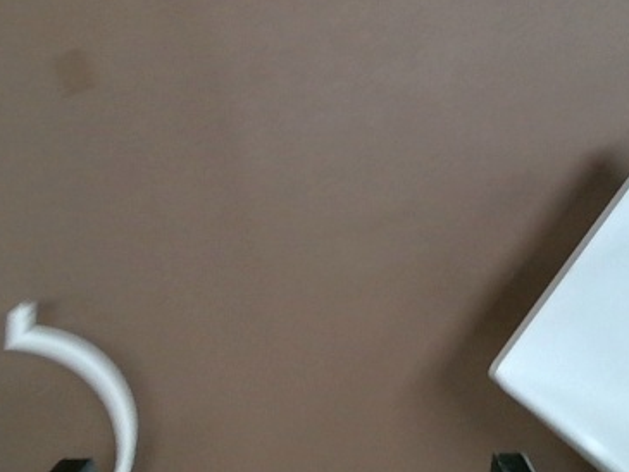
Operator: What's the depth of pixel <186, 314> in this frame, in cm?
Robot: 50.2 centimetres
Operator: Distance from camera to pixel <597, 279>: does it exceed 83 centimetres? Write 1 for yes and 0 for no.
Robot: 0
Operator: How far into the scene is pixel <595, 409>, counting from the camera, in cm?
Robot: 51.8 centimetres
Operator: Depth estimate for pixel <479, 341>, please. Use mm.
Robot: 553 millimetres
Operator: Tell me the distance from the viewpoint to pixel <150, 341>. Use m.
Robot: 0.497 metres
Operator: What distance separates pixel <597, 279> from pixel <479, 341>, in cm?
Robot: 10.7 centimetres
